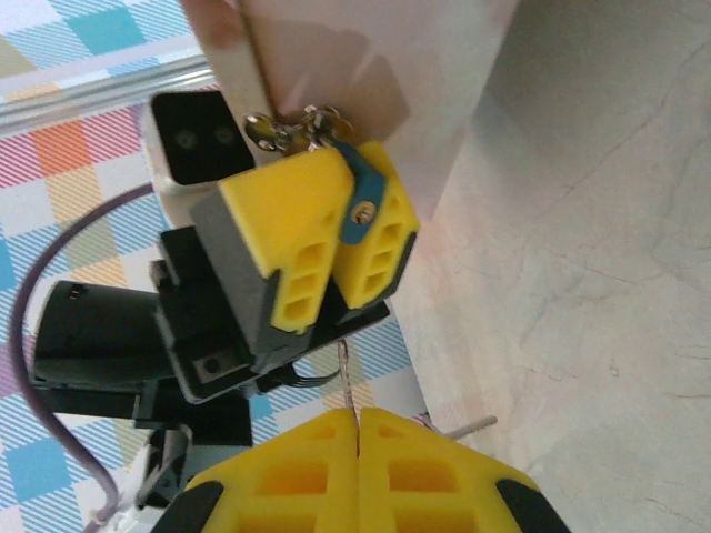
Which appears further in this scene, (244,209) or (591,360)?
(591,360)

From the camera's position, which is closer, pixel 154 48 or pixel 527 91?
pixel 527 91

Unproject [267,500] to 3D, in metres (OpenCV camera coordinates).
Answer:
(-0.011, 0.032, 0.060)

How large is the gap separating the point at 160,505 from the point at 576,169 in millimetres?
297

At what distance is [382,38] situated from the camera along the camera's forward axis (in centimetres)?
11.8

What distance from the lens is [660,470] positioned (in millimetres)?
205

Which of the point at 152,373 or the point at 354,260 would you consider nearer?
the point at 354,260

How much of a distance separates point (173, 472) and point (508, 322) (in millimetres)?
241

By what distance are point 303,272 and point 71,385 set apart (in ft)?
0.506

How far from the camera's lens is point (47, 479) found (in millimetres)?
719

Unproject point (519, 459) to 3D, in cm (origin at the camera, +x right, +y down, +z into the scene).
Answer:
(14.7, 16.7, 37.8)

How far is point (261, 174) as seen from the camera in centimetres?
12.9

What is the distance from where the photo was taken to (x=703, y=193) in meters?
0.142

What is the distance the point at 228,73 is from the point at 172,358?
0.344ft

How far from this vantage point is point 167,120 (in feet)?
0.605

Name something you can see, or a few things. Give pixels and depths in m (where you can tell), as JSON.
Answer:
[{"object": "key", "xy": [347, 383]}, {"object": "padlock", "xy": [358, 204], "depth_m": 0.129}]

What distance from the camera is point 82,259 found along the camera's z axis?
2.492ft

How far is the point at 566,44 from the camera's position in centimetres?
18.0
